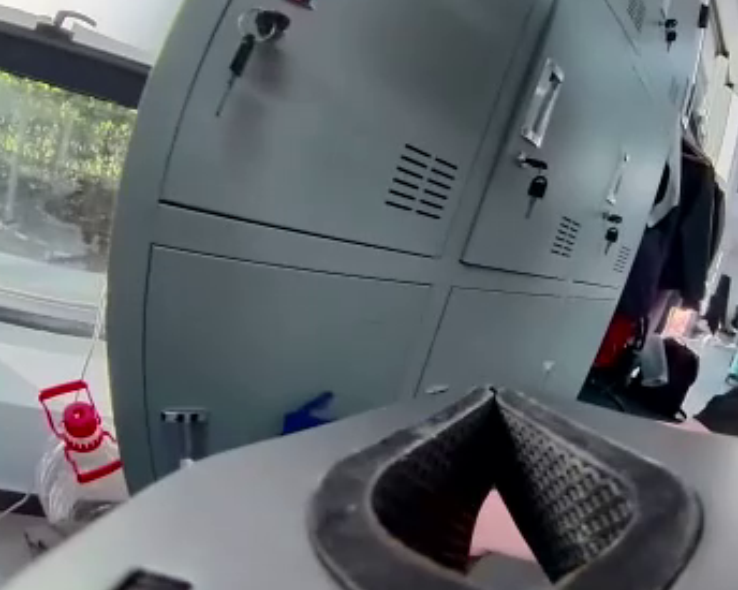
The actual distance between the point at column 249, row 179 and the point at column 530, row 166 is close to 311mm.
Between the point at column 301, row 20 and the point at column 423, row 258, the one lying at greater depth is the point at column 423, row 258.
By my estimate, the point at column 249, row 179 is 239mm from the camera.
The depth of the point at column 595, row 189 is 419mm.
